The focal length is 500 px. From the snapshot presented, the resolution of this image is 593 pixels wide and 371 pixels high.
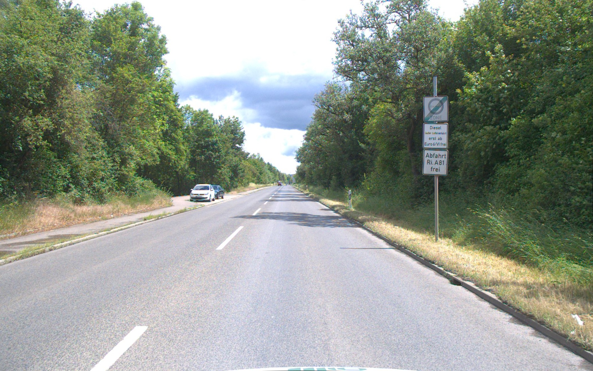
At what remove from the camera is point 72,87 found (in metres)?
19.6

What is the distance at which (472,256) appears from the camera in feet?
30.3

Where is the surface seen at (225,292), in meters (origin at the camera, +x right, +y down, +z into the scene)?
(-1.06, 1.47, 6.97)

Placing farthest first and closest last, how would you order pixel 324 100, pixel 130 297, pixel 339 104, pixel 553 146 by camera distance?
pixel 339 104
pixel 324 100
pixel 553 146
pixel 130 297

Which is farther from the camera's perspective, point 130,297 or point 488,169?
point 488,169

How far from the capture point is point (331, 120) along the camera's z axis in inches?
1739

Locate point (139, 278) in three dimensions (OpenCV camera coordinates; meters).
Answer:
(-2.63, 1.48, 8.09)

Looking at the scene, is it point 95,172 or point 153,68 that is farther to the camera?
point 153,68

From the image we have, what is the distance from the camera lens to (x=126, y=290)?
7.16 metres

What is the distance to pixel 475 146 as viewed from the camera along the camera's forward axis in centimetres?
1616

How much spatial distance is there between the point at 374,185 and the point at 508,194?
67.6ft

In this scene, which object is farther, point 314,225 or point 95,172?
point 95,172

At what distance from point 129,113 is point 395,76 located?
1534 cm

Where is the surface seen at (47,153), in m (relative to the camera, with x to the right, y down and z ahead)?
(-10.68, -1.15, 20.96)

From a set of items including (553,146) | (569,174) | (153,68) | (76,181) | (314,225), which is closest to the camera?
(569,174)

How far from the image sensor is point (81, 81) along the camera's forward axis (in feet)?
74.9

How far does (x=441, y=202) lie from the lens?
810 inches

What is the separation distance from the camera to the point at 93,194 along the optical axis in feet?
82.7

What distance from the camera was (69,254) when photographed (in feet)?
37.7

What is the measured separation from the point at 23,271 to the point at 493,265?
336 inches

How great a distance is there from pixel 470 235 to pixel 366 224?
4.99m

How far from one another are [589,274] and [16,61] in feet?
50.9

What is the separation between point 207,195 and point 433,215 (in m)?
28.0
